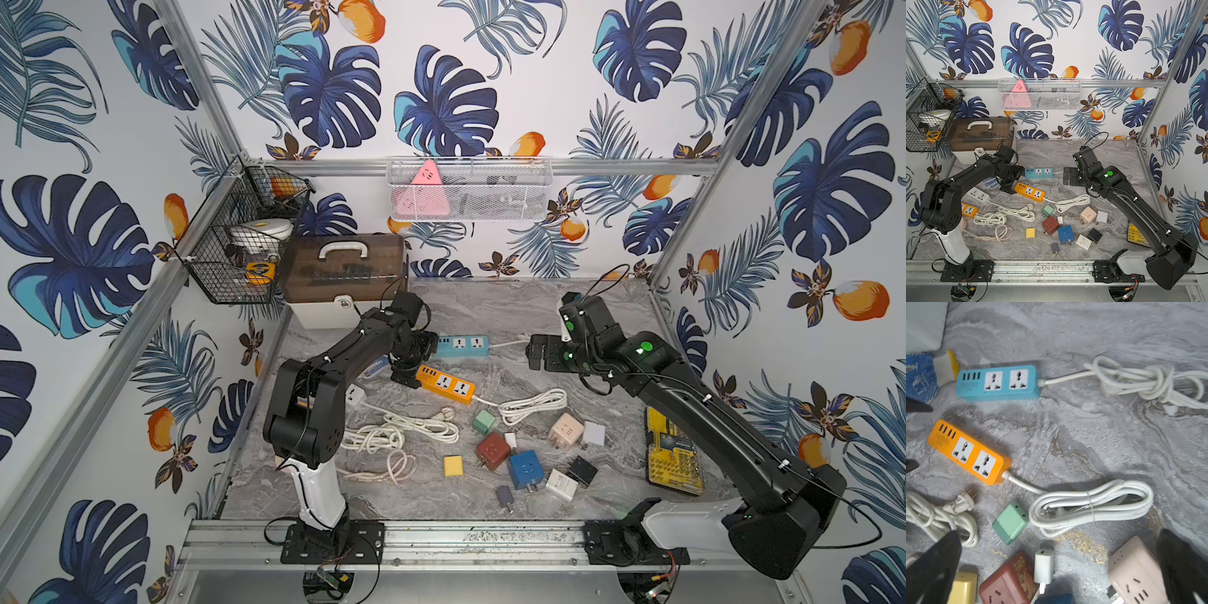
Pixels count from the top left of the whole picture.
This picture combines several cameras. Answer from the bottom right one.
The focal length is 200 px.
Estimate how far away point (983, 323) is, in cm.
43.3
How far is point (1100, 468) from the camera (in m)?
0.33
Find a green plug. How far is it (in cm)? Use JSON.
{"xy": [1010, 523], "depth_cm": 31.7}
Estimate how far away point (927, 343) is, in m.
0.42
